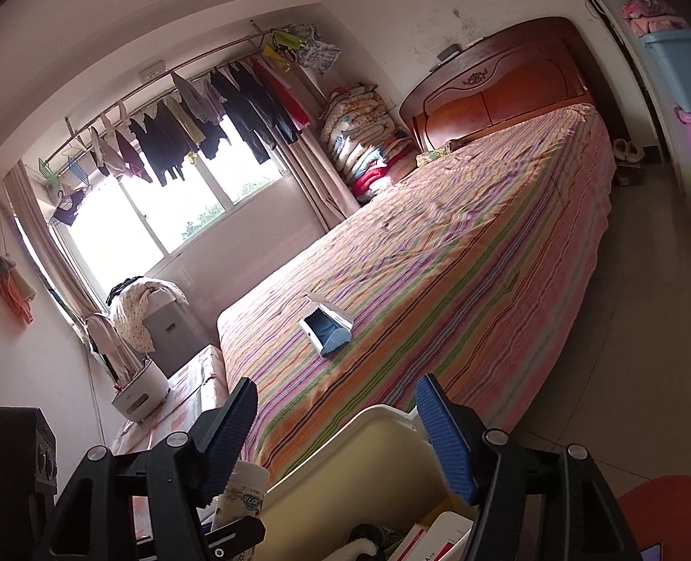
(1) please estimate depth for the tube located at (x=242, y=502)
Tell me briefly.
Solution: The depth of the tube located at (x=242, y=502) is 0.13 m.
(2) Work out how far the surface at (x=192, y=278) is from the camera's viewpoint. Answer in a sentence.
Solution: The camera sees the surface at (x=192, y=278) at a depth of 2.54 m.
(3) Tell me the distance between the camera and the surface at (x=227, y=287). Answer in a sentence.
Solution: Relative to the camera, the surface at (x=227, y=287) sits at a depth of 2.68 m.
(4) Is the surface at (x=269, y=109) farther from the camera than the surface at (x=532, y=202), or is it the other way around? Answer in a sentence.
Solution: In terms of distance to the camera, between the surface at (x=269, y=109) and the surface at (x=532, y=202) the larger belongs to the surface at (x=269, y=109).
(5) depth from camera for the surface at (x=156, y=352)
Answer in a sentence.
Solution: The z-distance from the camera to the surface at (x=156, y=352) is 1.87 m.
